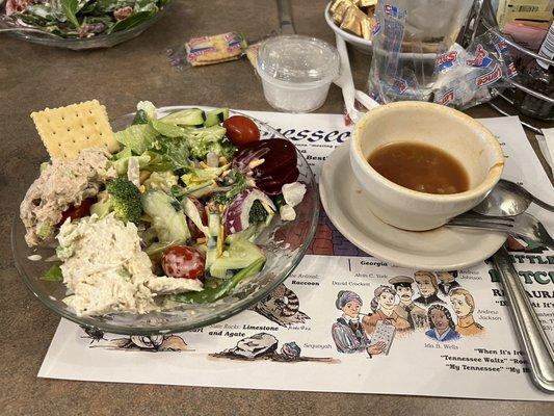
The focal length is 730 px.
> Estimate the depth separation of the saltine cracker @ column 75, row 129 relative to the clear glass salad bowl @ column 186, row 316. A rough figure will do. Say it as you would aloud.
Eight centimetres.
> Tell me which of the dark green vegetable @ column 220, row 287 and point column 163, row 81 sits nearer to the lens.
The dark green vegetable @ column 220, row 287.
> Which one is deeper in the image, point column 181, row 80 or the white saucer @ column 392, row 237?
Point column 181, row 80.
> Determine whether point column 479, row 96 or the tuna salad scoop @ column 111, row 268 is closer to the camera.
The tuna salad scoop @ column 111, row 268.
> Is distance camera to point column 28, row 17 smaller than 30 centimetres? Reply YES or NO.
NO.
